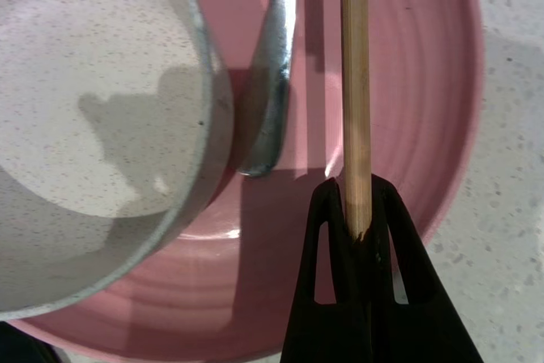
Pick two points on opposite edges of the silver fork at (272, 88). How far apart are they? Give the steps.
Physical span: about 1.7 cm
Edges: (247, 86), (289, 90)
Span in the image = sqrt((289 - 247)^2 + (90 - 86)^2) = 42 px
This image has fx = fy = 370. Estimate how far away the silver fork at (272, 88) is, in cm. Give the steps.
Depth = focal length * physical span / span in the image = 370 * 1.7 / 42 = 15.0 cm
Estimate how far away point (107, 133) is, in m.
0.145
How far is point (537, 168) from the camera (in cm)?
16.6
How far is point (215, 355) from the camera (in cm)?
12.8
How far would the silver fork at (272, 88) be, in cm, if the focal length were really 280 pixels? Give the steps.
Depth = focal length * physical span / span in the image = 280 * 1.7 / 42 = 11.3 cm
